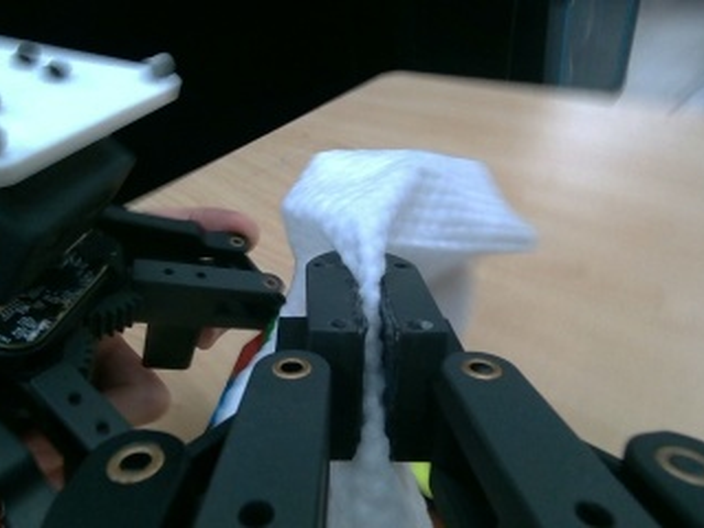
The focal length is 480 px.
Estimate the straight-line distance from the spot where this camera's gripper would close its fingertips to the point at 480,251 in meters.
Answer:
0.047

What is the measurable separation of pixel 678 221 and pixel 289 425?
335 mm

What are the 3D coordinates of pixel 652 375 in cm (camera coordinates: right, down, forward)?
(14.1, 5.3, 23.5)

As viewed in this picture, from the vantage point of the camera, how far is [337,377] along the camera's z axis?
0.093 meters

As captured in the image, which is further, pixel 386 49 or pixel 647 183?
pixel 386 49

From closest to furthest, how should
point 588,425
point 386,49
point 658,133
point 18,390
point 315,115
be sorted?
point 18,390 < point 588,425 < point 658,133 < point 315,115 < point 386,49

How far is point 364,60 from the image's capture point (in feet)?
4.432

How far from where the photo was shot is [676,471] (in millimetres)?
66

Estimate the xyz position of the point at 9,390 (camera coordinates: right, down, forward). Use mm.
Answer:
(-71, 26, 94)

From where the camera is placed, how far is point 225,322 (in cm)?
15.9

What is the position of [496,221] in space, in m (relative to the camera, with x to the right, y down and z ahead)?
(0.041, -0.012, 0.141)

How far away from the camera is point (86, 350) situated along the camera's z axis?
0.107 m

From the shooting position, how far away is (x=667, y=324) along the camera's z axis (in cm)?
25.7

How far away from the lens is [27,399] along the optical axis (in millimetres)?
92

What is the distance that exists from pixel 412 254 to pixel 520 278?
186 millimetres

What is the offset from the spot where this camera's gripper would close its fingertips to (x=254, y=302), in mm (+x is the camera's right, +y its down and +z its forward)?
(-33, 4, 45)

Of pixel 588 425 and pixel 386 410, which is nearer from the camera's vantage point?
pixel 386 410

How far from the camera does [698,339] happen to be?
247 mm

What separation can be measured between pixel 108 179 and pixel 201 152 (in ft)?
3.277

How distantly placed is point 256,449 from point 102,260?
0.261 ft

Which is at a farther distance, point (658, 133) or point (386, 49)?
point (386, 49)

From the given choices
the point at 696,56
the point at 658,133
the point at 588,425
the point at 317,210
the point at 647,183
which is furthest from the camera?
the point at 696,56

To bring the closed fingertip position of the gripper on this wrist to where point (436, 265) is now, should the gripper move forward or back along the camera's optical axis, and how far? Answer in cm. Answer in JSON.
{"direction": "forward", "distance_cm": 2.6}

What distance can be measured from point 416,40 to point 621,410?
1.329m

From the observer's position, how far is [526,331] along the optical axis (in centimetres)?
26.7

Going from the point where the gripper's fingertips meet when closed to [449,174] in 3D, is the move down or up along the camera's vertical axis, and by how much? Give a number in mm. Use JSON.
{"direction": "up", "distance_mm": 35}

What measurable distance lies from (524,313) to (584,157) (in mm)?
189
